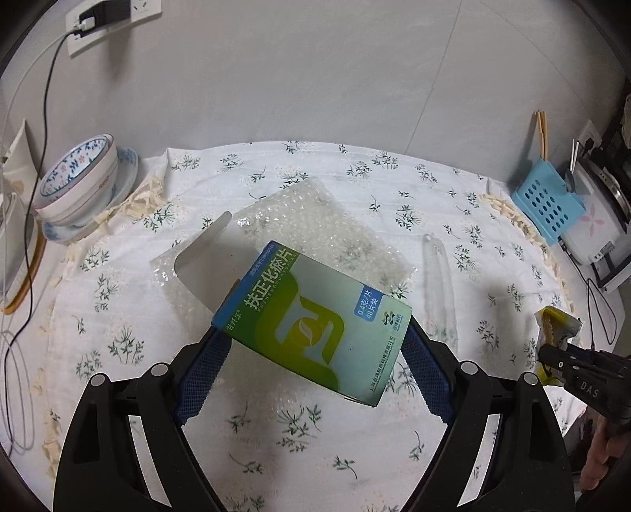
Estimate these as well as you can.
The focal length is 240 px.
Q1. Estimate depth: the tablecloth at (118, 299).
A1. 19.2 centimetres

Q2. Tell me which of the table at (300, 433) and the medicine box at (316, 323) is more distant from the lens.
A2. the table

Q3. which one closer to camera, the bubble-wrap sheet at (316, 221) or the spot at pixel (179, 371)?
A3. the spot at pixel (179, 371)

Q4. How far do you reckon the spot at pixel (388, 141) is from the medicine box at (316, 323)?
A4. 36.7 centimetres

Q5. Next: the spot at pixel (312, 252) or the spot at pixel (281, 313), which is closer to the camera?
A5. the spot at pixel (281, 313)

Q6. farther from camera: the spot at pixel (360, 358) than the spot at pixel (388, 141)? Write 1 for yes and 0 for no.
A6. 0

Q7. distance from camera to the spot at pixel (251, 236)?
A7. 25.1 centimetres

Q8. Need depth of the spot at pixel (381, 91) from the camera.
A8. 27.9 centimetres

